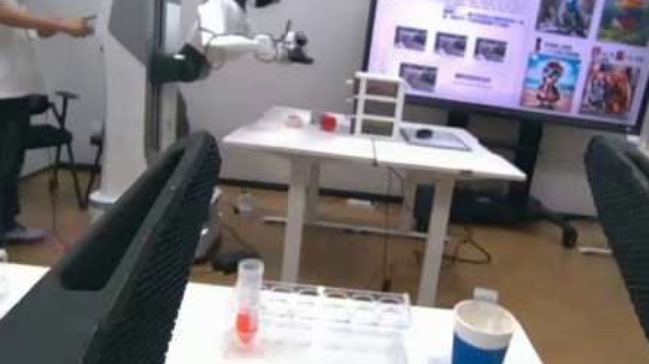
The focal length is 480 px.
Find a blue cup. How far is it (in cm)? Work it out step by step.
Pixel: (485, 323)
Edge pixels: (454, 343), (508, 346)
Span in pixels = √((508 − 454)² + (346 − 343)²) = 54 px
Actual span ≈ 6.5 cm
Depth = focal length × actual span / span in pixels = 480 × 6.5 / 54 = 57.8 cm
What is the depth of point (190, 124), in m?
3.538
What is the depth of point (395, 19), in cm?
306.0
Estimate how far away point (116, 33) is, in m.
2.110
